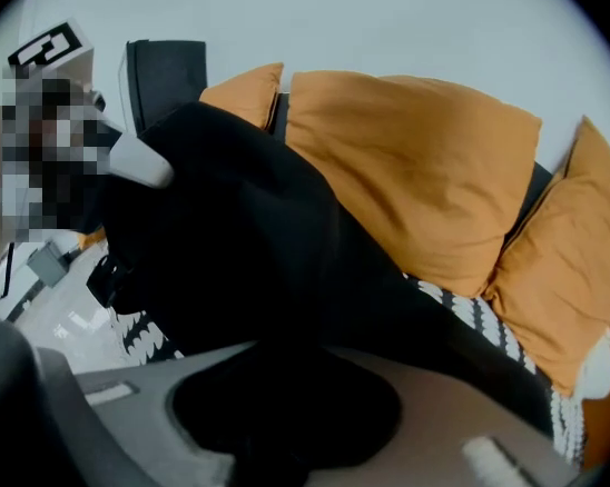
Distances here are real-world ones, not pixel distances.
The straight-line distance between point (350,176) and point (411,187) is 9.9 centimeters.
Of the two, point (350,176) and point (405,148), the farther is point (350,176).
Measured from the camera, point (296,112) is 31.9 centimeters away.
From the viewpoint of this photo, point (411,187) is 22.9 centimeters away.
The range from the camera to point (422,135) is 20.1 centimeters.
